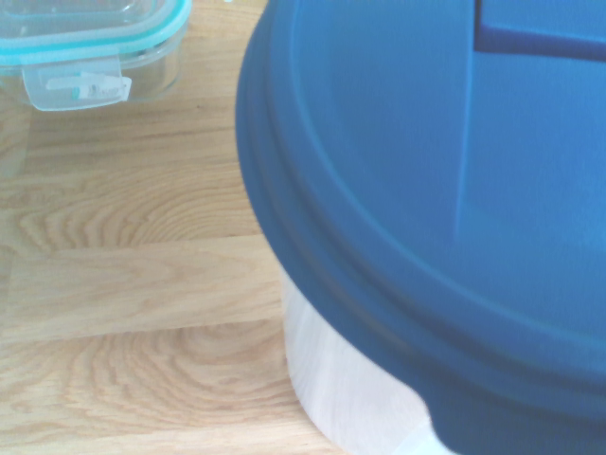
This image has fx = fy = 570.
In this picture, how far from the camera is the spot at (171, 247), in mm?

approx. 327 mm

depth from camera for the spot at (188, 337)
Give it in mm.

approx. 305 mm

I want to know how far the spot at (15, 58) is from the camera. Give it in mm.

approx. 300 mm

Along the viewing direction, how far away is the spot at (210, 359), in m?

approx. 0.300 m

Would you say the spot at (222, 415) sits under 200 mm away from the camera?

no

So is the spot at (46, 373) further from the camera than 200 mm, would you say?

yes

